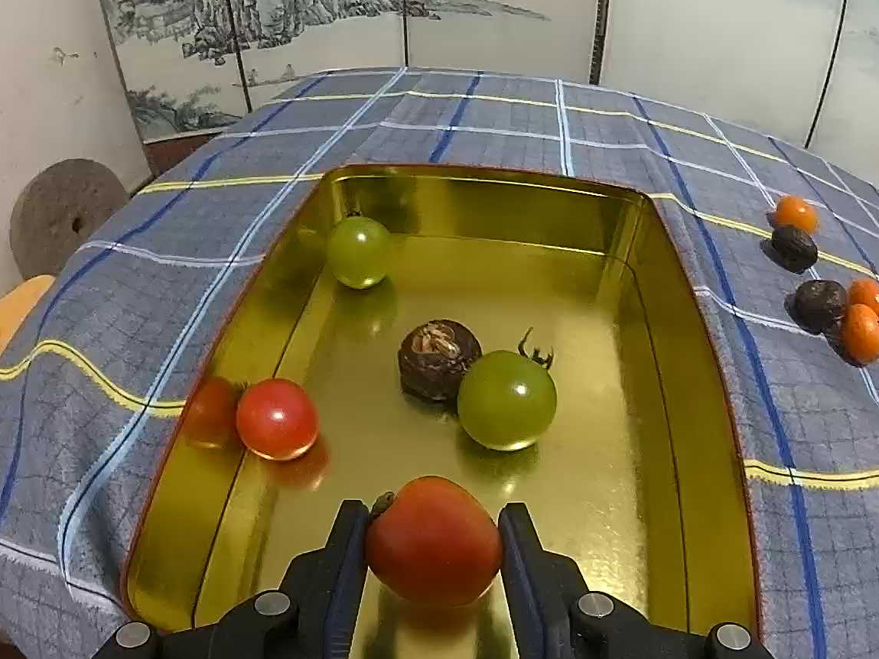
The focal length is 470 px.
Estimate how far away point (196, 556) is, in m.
0.141
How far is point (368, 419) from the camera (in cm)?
19.3
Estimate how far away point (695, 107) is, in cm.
71.3
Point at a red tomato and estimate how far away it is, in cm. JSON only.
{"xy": [278, 421], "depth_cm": 16.3}
